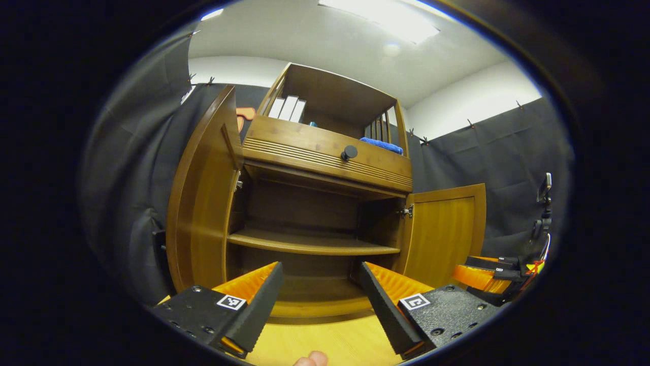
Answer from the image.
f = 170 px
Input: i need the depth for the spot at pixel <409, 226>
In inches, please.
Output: approximately 18.2 in
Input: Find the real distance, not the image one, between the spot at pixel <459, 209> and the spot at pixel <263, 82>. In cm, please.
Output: approximately 131.5 cm
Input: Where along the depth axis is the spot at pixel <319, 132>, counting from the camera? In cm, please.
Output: approximately 44.4 cm
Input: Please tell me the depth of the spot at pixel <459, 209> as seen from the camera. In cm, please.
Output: approximately 32.2 cm
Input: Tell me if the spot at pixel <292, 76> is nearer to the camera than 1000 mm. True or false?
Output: true
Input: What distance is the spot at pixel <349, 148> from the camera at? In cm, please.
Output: approximately 41.9 cm
